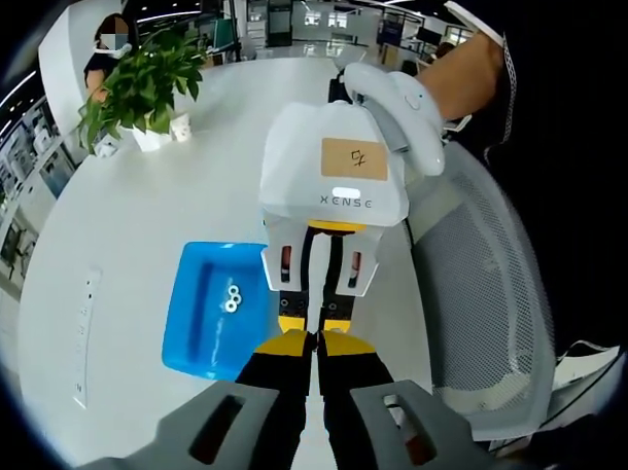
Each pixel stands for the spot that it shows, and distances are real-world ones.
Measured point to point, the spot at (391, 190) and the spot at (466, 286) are 10.8 inches apart.
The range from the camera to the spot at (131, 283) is 10.4 inches.
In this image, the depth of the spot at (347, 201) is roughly 3.0 inches.
